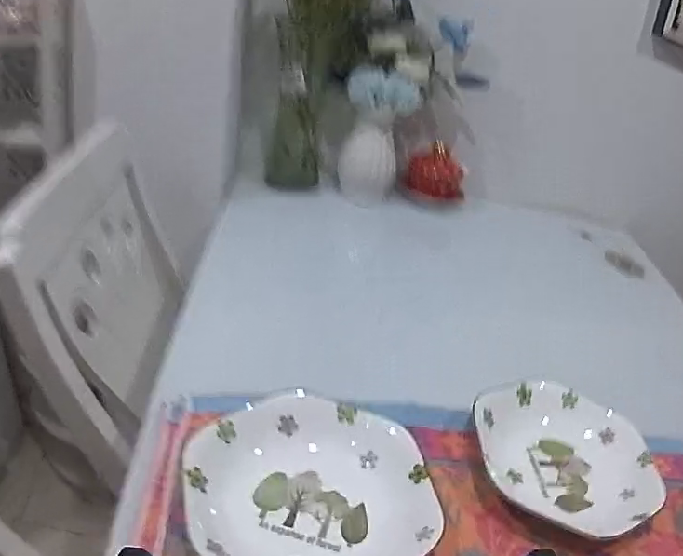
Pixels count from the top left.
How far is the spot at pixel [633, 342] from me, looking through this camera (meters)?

0.72 meters.

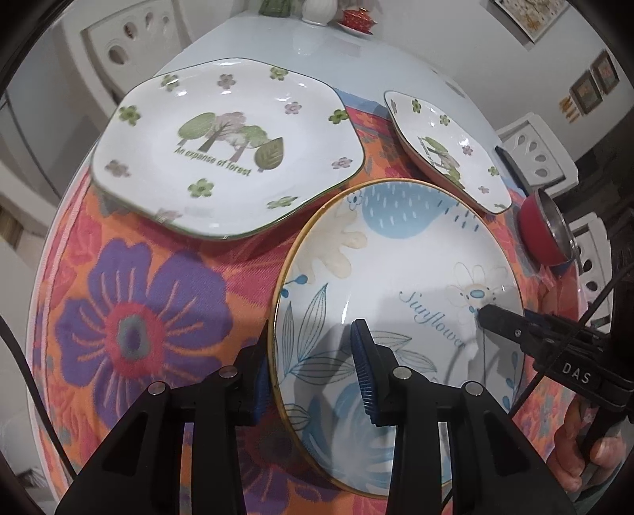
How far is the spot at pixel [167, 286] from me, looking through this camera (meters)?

0.11 meters.

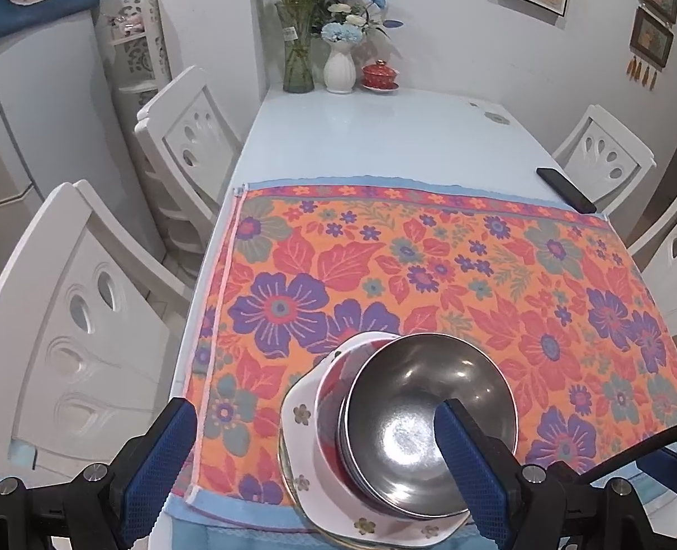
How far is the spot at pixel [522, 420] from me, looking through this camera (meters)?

0.31 meters.

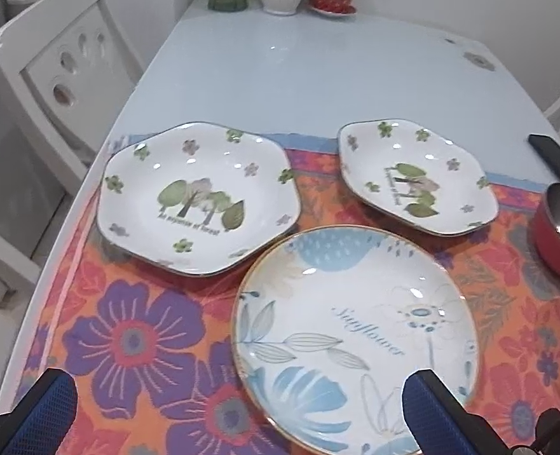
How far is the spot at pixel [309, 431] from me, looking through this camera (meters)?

0.24 meters.

